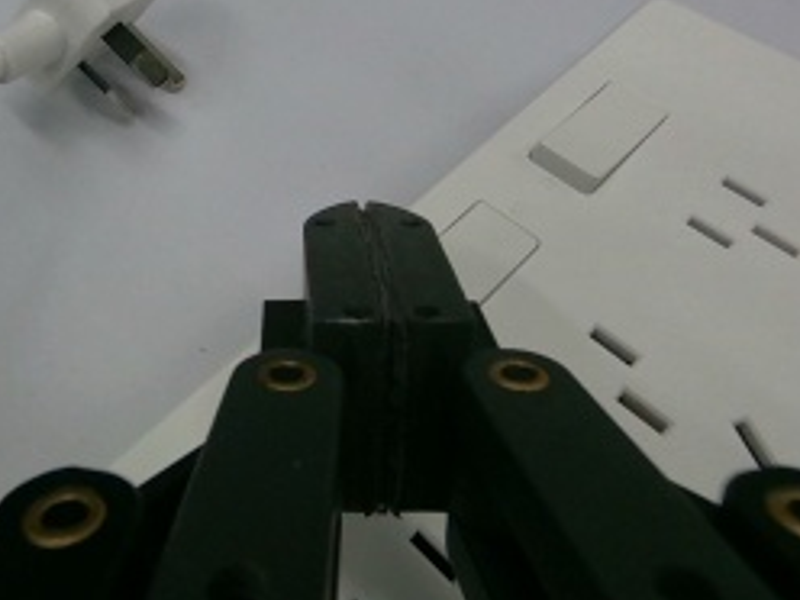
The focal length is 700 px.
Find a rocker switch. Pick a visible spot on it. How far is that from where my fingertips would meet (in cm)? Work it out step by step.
Where the fingertips would meet: pixel (357, 256), depth ≈ 11.2 cm
Rocker switch: pixel (482, 253), depth ≈ 12.1 cm
Ahead = object depth − fingertip depth = 12.1 − 11.2 = 0.9 cm
Right of the fingertips ≈ 2.2 cm
Down from the fingertips ≈ 0.0 cm
Distance = √(ahead² + right² + down²) = √(0.9² + 2.2² + 0.0²) = 2.4 cm
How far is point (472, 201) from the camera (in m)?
0.129
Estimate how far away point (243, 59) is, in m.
0.192
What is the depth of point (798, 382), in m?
0.107
